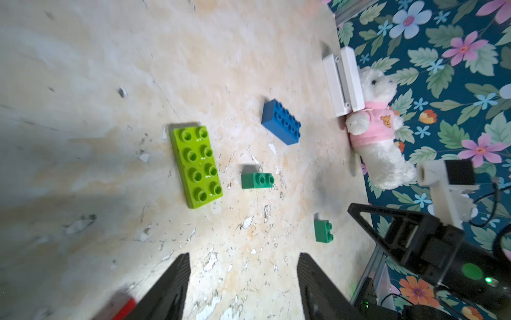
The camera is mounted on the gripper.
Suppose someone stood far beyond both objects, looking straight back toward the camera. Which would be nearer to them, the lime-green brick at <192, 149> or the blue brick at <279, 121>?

The blue brick.

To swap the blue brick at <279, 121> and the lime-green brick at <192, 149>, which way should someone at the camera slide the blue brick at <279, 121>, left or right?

Left.

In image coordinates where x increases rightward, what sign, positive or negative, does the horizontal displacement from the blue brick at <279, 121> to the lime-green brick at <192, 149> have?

Negative.

